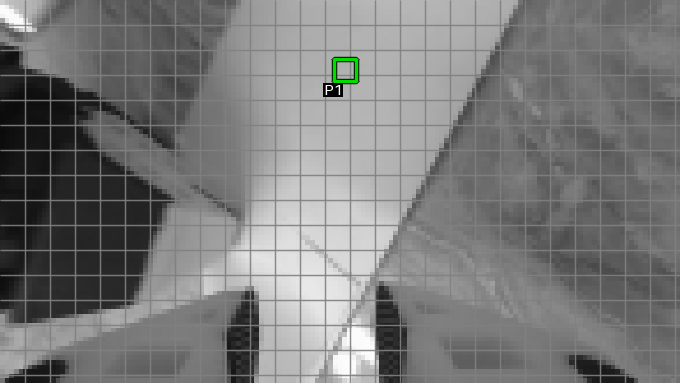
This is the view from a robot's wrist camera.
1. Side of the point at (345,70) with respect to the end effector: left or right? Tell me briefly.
The point at (345,70) lies to the gripper's right.
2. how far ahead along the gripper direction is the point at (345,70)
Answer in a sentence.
Along where the gripper points, the separation between its tips and the point at (345,70) is 82 mm.
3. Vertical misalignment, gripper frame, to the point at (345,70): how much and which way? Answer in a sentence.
Seen from the wrist camera, the point at (345,70) sits off the gripper axis vertically, at 23 mm up.
